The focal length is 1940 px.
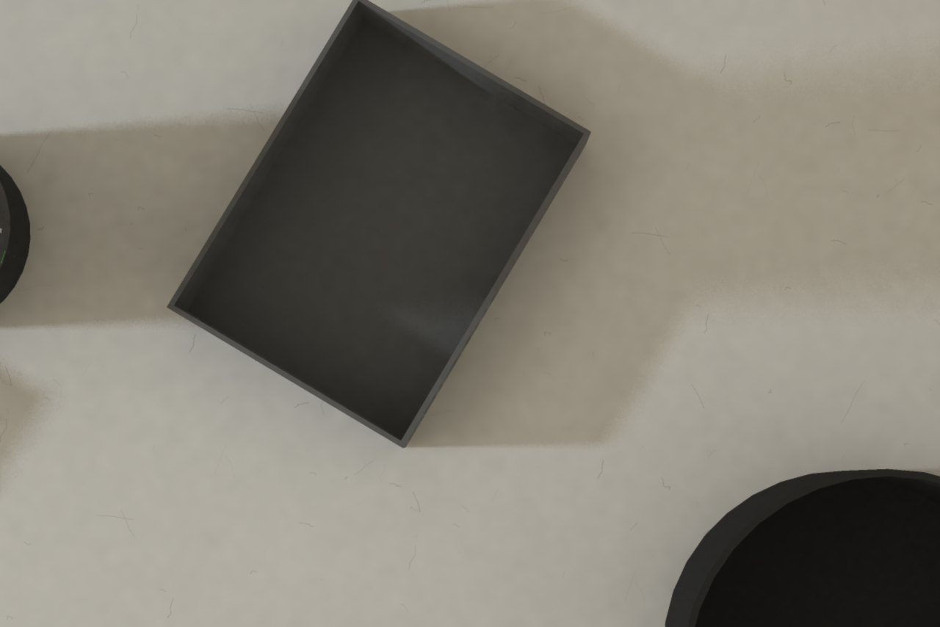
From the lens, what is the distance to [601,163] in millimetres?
892

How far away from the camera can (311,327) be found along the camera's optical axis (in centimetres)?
88.4

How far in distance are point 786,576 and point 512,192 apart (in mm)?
214

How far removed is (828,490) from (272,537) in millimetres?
253

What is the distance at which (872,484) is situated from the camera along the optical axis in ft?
2.885

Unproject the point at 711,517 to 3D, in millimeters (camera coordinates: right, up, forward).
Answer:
(110, -93, 882)

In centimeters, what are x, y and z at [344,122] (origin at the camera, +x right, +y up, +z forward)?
(-5.7, 8.8, 89.0)

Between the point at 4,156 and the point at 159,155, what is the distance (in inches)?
2.81

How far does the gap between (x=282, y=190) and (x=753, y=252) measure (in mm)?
218

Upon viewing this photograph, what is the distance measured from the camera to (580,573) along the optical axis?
881 millimetres

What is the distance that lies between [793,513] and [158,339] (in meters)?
0.299

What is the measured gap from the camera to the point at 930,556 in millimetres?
878

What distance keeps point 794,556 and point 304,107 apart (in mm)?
300

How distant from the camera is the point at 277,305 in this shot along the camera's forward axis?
2.903 ft

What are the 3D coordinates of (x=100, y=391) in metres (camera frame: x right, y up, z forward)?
(-0.169, -0.036, 0.885)

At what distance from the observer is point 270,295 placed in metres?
0.885

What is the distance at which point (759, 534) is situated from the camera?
87.8cm

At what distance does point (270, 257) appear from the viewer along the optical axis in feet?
2.908
